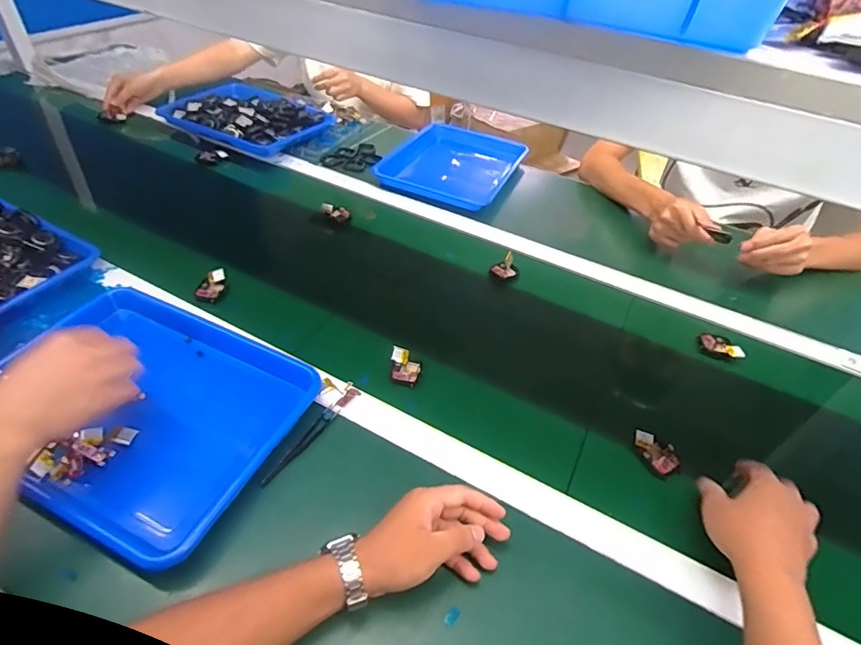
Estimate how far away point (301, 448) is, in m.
0.53
